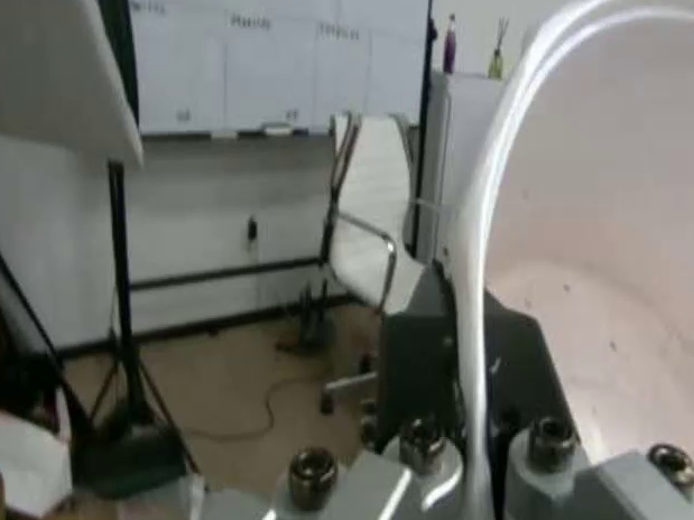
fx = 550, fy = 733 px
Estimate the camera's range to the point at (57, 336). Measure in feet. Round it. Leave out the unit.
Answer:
9
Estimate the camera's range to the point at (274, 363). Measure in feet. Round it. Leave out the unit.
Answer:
9
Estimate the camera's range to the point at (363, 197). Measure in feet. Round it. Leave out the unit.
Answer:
8
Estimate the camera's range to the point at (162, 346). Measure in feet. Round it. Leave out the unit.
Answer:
9
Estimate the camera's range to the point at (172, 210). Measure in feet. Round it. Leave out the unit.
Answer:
9
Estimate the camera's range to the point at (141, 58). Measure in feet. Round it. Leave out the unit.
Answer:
8
